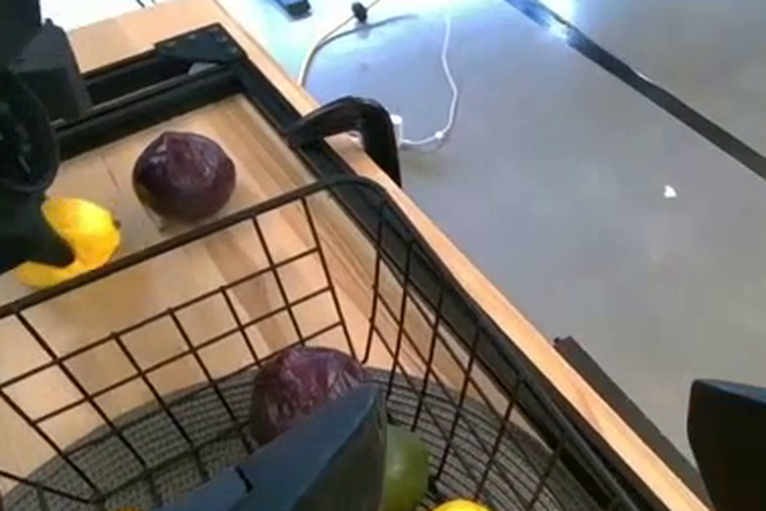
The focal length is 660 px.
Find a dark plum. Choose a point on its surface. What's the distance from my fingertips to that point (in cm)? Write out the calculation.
Where the fingertips would meet: pixel (545, 407), depth ≈ 10.9 cm
Dark plum: pixel (185, 175), depth ≈ 44.0 cm
Forward = object depth - fingertip depth = 44.0 - 10.9 = 33.1 cm
Right of the fingertips ≈ -21.1 cm
Down from the fingertips ≈ -10.0 cm
Straight-line distance = √(forward² + right² + down²) = √(33.1² + (-21.1)² + (-10.0)²) = 40.5 cm
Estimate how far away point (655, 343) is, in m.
1.475
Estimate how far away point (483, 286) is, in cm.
43.4
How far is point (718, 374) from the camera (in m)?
1.427
